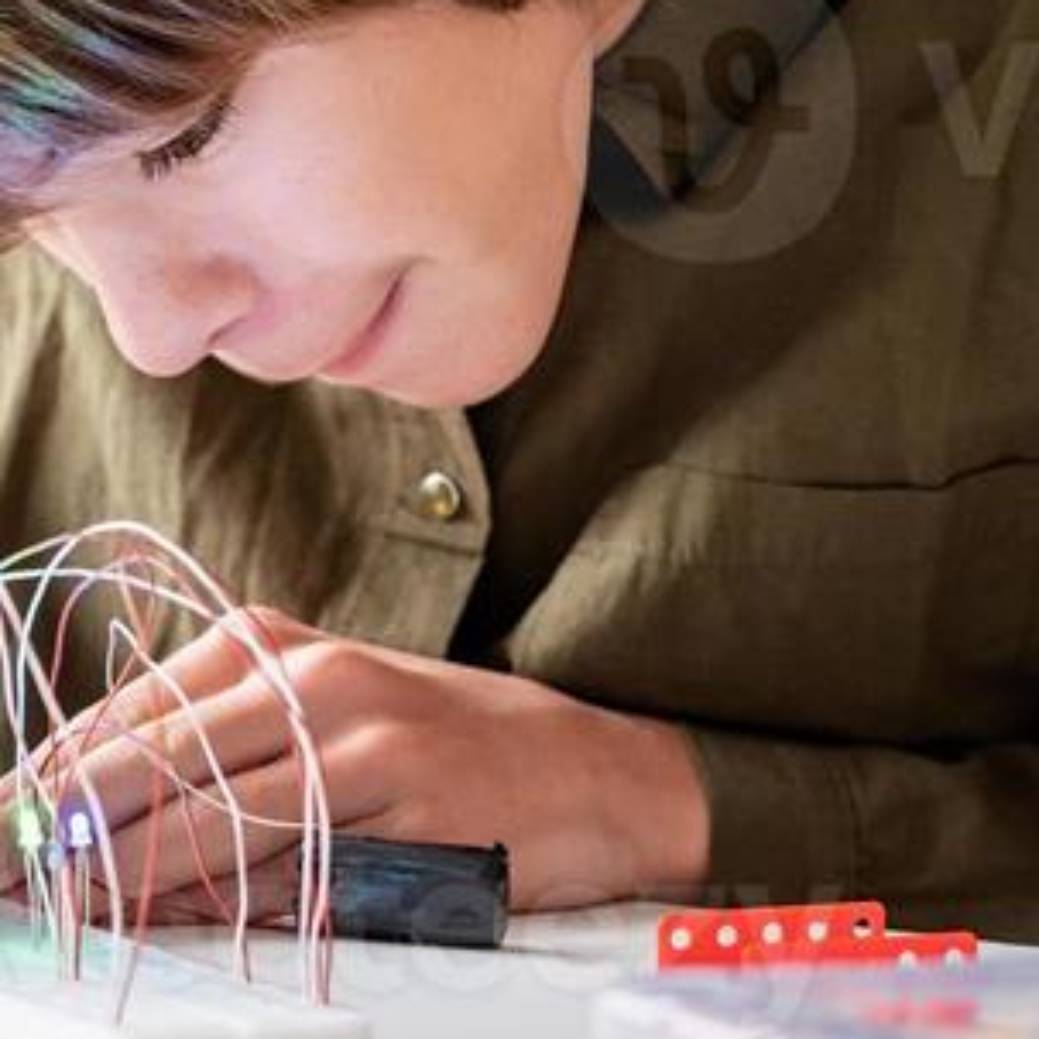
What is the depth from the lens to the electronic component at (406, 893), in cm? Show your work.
Edges: (327, 889), (509, 900)
True size across the view ≈ 4.4 cm
Size in pixels = sqrt((509 - 327)^2 + (900 - 889)^2) = 182 px
Focal length ≈ 4020 px
Depth = focal length * true size / size in pixels = 4020 * 4.4 / 182 = 97.2 cm
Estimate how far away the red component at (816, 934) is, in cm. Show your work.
Edges: (655, 942), (969, 932)
True size across the view ≈ 6.9 cm
Size in pixels = sqrt((969 - 655)^2 + (942 - 932)^2) = 314 px
Depth = focal length * true size / size in pixels = 4020 * 6.9 / 314 = 88.3 cm
